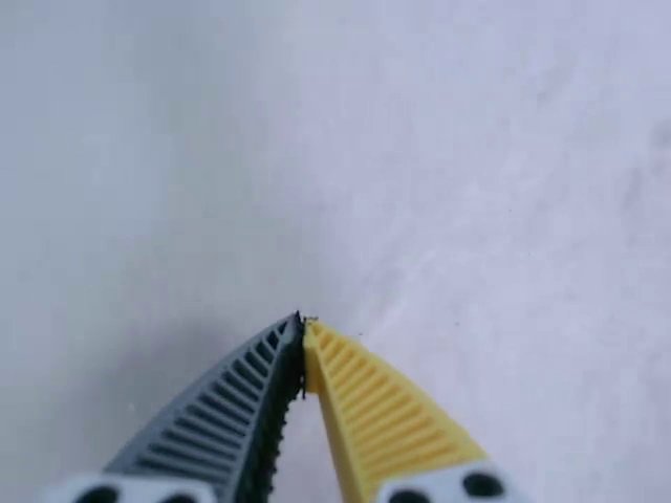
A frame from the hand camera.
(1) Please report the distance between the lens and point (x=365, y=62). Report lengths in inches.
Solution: 7.1 inches.
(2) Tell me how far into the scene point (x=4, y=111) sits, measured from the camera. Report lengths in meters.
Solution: 0.185 meters.
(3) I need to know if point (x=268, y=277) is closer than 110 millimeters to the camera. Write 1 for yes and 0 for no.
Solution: 0
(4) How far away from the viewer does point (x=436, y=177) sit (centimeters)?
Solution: 16.6 centimeters.
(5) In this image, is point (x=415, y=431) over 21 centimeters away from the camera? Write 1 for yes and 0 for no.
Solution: 0
